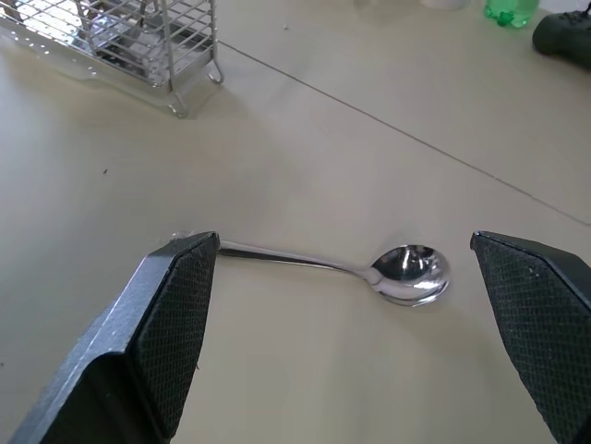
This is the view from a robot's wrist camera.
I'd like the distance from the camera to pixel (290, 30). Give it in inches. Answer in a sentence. Looking through the camera, pixel (290, 30) is about 15.8 inches away.
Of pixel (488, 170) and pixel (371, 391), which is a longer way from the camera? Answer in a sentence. Between pixel (488, 170) and pixel (371, 391), the greater distance from the camera belongs to pixel (488, 170).
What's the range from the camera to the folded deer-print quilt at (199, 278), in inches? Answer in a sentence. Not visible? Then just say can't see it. can't see it
